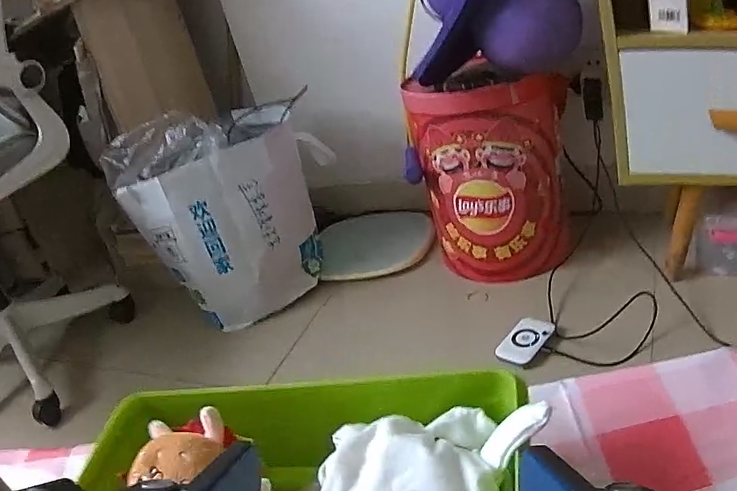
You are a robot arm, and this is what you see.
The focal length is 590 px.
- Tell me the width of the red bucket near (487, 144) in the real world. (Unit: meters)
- 0.223 meters
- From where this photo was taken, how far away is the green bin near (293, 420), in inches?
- 13.2 inches
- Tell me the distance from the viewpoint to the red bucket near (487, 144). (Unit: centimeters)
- 86.3 centimeters
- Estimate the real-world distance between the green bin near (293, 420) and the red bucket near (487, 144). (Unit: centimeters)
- 65.0 centimeters
